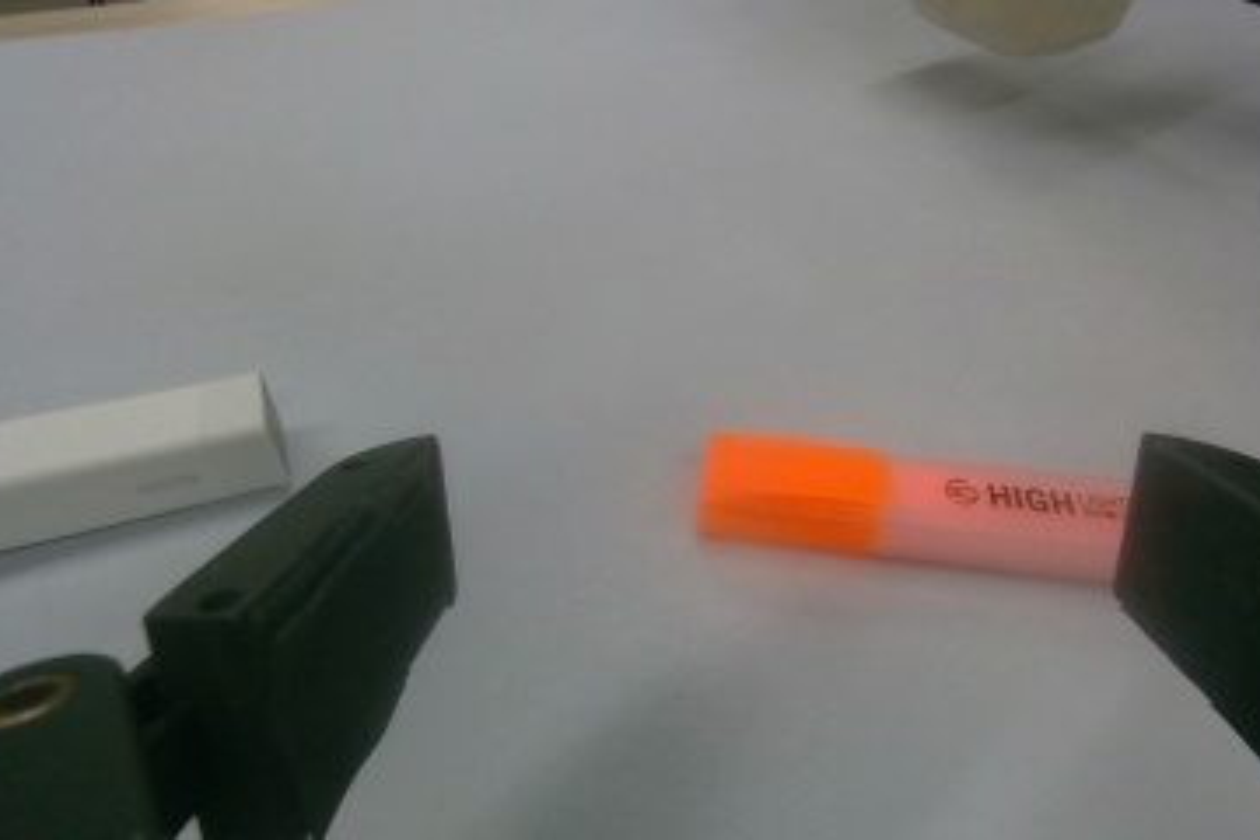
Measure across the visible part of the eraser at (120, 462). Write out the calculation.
Actual span ≈ 2.4 cm
Edges: (109, 405), (131, 518)
Span in pixels = √((131 - 109)² + (518 - 405)²) = 115 px
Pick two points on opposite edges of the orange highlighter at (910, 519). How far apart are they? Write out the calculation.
Actual span ≈ 2.2 cm
Edges: (906, 557), (918, 460)
Span in pixels = √((918 - 906)² + (557 - 460)²) = 98 px
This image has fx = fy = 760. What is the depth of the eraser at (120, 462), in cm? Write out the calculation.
Distance from the camera = focal length · actual span / span in pixels = 760 · 2.4 / 115 = 15.9 cm
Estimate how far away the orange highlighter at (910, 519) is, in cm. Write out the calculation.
Distance from the camera = focal length · actual span / span in pixels = 760 · 2.2 / 98 = 17.1 cm
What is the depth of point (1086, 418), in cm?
20.9
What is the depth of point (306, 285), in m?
0.219
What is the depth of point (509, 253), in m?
0.238
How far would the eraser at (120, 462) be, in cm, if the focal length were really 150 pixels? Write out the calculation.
Distance from the camera = focal length · actual span / span in pixels = 150 · 2.4 / 115 = 3.1 cm
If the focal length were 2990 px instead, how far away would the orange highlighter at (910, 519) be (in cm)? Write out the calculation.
Distance from the camera = focal length · actual span / span in pixels = 2990 · 2.2 / 98 = 67.1 cm
